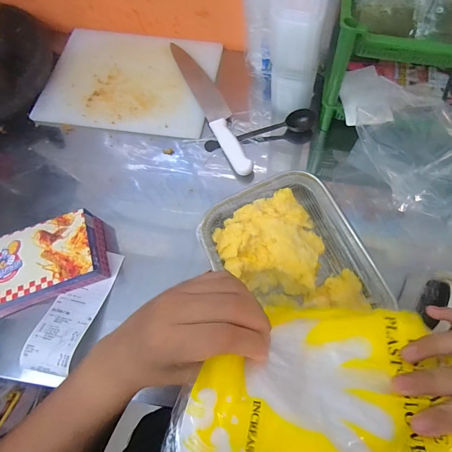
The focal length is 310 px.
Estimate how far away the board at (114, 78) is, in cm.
64.7
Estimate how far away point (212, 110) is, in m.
0.60
